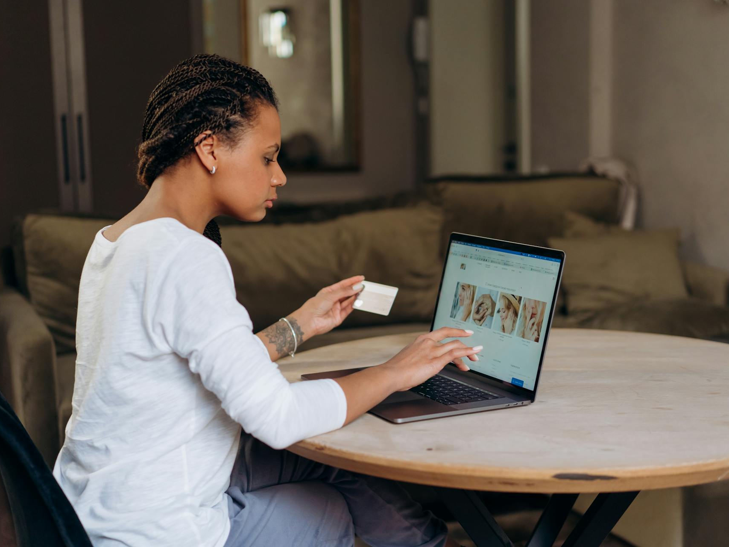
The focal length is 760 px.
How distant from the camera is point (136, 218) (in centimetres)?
110

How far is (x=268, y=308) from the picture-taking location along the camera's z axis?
2634mm

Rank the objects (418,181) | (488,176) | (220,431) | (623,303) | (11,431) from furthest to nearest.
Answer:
(418,181), (488,176), (623,303), (220,431), (11,431)

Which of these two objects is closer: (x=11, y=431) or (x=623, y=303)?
(x=11, y=431)

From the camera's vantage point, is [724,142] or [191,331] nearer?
[191,331]

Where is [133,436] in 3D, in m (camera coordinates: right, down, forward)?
(-0.31, 0.22, 1.03)

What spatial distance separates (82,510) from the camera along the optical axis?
3.38 ft

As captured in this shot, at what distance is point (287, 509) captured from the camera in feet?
3.89

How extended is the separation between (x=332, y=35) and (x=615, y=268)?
3439mm

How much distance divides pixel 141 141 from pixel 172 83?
12 cm

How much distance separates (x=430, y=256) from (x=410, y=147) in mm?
3112

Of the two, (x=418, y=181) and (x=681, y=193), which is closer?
(x=681, y=193)

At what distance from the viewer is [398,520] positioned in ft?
4.18

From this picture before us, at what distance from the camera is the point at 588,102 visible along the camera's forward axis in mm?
3698

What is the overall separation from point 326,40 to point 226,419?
15.8ft

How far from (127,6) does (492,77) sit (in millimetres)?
2545

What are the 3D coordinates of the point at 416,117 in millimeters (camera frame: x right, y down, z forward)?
(397, -1186, 5789)

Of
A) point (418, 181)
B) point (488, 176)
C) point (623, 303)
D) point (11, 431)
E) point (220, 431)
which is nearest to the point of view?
point (11, 431)

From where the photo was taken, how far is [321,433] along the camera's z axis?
3.44 ft

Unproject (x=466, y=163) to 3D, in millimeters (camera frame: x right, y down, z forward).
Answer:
(713, -768, 5306)

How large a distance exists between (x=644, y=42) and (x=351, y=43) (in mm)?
2632

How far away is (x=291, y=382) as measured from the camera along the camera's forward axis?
1329 mm

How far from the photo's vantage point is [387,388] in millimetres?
1088
